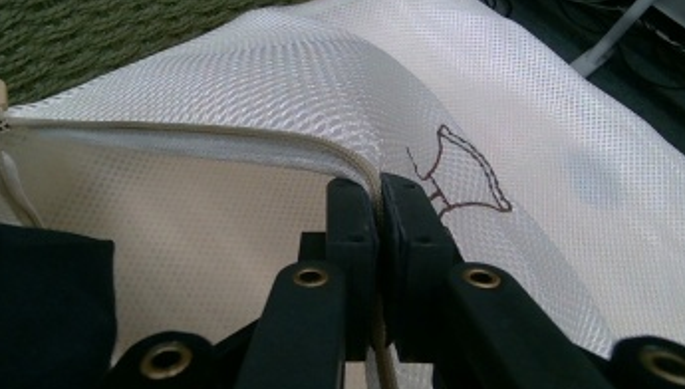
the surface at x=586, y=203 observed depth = 305mm.
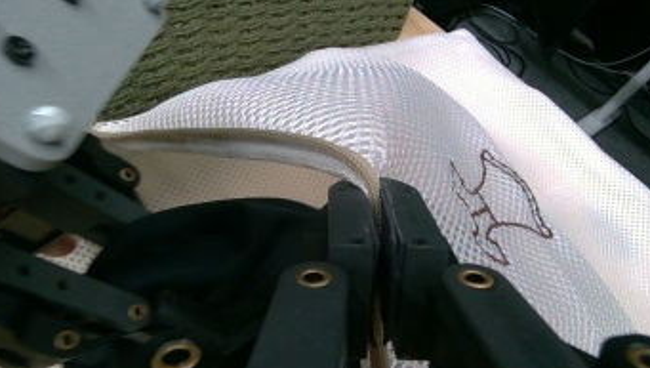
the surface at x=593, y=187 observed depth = 332mm.
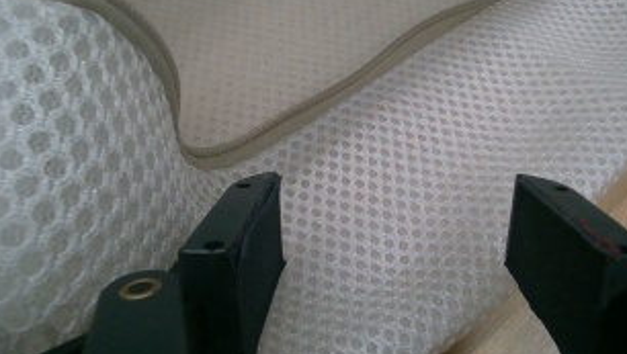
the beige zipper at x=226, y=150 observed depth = 131mm.
